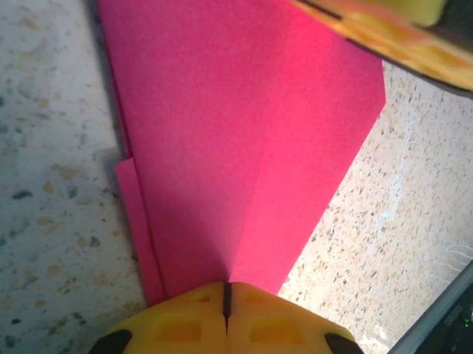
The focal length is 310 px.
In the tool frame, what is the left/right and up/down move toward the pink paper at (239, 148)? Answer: Right: 0.3 centimetres, then up: 4.5 centimetres.
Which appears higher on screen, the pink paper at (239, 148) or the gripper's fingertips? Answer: The pink paper at (239, 148).
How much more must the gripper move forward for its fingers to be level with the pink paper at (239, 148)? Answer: Roughly 1.1 centimetres.
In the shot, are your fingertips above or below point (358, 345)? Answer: Above.
